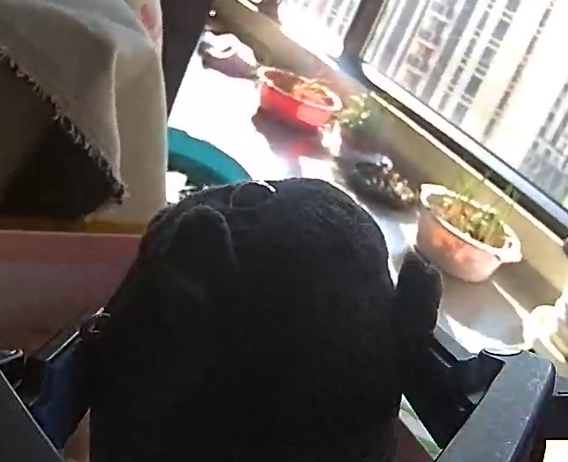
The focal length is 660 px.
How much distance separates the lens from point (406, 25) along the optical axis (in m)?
2.647

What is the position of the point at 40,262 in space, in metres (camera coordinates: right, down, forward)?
(-0.102, 0.015, 0.264)

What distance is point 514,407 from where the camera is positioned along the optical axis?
8.5cm

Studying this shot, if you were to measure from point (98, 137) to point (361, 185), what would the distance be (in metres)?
1.865

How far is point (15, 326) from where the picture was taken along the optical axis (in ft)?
0.890

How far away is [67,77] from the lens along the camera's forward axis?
1.042 ft

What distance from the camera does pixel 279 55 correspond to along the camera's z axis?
297.6 cm

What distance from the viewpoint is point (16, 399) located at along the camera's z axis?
85 mm

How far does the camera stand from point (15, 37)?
12.08 inches

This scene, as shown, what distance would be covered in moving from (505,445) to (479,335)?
166.4 centimetres

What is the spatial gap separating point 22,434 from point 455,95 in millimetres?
2584

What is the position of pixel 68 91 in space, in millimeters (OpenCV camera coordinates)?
(-110, -70, 318)

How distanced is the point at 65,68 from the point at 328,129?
2150 millimetres

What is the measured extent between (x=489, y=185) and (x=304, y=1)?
4.814 feet

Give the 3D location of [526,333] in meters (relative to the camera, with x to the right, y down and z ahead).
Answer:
(0.664, 0.292, 1.711)

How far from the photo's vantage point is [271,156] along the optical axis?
84.78 inches

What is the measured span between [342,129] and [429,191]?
0.468m

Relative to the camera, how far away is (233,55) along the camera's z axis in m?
2.743
